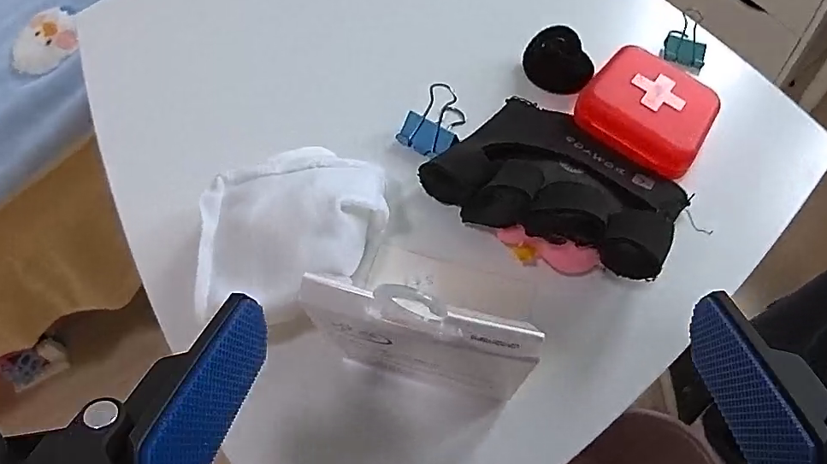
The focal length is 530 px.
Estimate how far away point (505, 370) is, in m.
0.14
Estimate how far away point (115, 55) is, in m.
0.26
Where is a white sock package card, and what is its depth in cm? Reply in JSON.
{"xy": [426, 342], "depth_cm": 13.1}
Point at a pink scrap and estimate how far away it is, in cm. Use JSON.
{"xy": [546, 249], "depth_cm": 19.8}
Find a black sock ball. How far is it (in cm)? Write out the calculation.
Position in the image: (558, 56)
Edge pixels: (535, 85), (580, 40)
Size in the image = sqrt((580 - 535)^2 + (85 - 40)^2) = 64 px
Real size ≈ 3.3 cm
Depth = focal length * real size / size in the image = 530 * 3.3 / 64 = 27.3 cm
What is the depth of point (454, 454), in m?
0.16
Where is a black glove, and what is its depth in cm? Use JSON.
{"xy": [558, 189], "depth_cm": 19.5}
